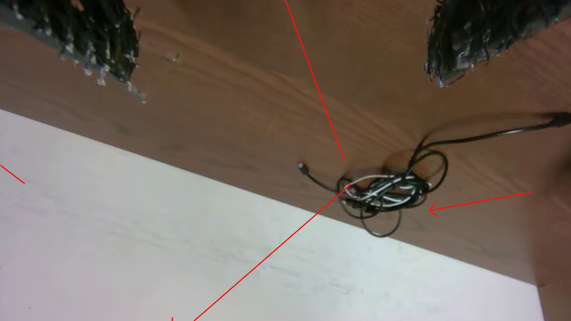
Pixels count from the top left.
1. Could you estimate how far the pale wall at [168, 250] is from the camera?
~53.8 cm.
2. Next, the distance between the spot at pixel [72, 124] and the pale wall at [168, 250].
~28.6 cm.
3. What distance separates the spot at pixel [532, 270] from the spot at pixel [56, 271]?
~103.3 cm.
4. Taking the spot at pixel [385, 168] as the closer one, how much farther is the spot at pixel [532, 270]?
~27.5 cm.
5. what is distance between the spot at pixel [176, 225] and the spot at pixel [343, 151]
~34.5 cm.
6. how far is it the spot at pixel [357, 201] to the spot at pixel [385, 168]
~10.4 cm.
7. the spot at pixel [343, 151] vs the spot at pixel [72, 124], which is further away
The spot at pixel [72, 124].
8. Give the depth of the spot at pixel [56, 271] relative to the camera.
~47.0 cm.
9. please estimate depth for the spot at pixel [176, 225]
~55.9 cm.
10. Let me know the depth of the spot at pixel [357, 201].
~53.8 cm.
